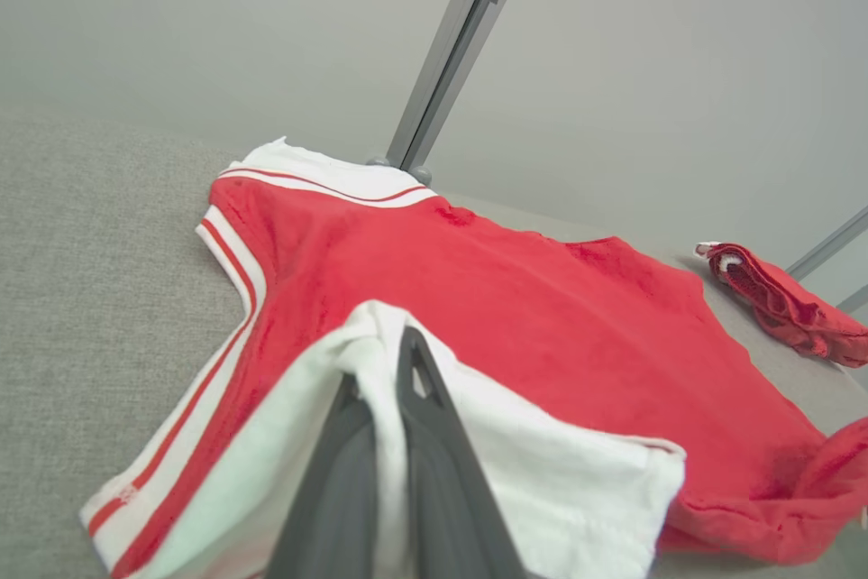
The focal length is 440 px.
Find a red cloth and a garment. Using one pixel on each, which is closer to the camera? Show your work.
Red cloth: pixel (821, 332), depth ≈ 41.9 cm
Garment: pixel (577, 321), depth ≈ 29.0 cm
Depths: 29.0 < 41.9
Answer: garment
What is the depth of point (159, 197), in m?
0.244
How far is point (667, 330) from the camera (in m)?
0.332
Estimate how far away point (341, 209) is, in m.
0.250
